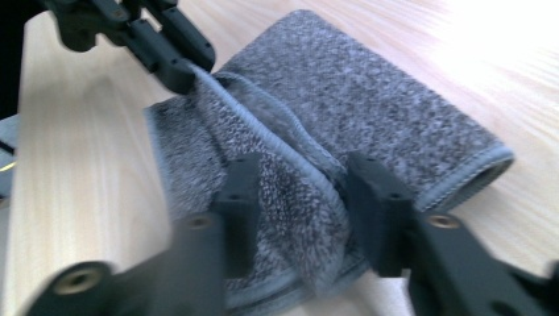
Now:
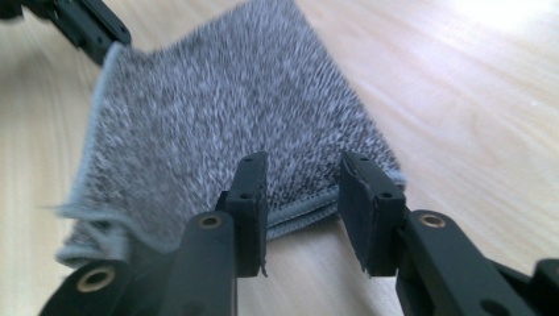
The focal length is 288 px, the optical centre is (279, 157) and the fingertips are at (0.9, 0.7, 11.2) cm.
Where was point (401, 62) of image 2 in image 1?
[421, 70]
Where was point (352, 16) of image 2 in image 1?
[373, 26]
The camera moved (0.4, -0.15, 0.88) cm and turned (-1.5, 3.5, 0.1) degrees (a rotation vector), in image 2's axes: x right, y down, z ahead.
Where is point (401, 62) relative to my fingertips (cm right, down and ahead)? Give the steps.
Match in image 1: (421, 70)
Lens distortion: small
Corrected for the turn = (421, 70) rotated by (1.5, -3.5, -0.1) degrees = (401, 64)
Parallax in y = 64 - 62 = 2 px, too small to triangulate
Estimated depth ≈ 17.4 cm
Right of the camera = (x - centre x) · depth / focal length = (401 - 279) · 17.4 / 288 = 7.4 cm
Down from the camera = (y - centre y) · depth / focal length = (62 - 157) · 17.4 / 288 = -5.7 cm
From the fingertips = (right, down, depth) - fingertips = (7.4, -5.7, 17.4) - (0.9, 0.7, 11.2) = (6.5, -6.4, 6.2) cm
Would closing now pinch that exact spot? no
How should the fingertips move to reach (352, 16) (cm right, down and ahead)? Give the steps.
Match in image 1: (373, 26)
Lens distortion: small
Corrected for the turn = (373, 26) rotated by (1.5, -3.5, -0.1) degrees = (355, 19)
Parallax in x = 355 - 352 = 3 px, too small to triangulate
Estimated depth ≈ 21.1 cm
Right of the camera ≈ 5.4 cm
Down from the camera ≈ -10.5 cm
From the fingertips = (right, down, depth) - fingertips = (5.4, -10.5, 21.1) - (0.9, 0.7, 11.2) = (4.5, -11.2, 9.9) cm
Would closing now pinch that exact spot? no
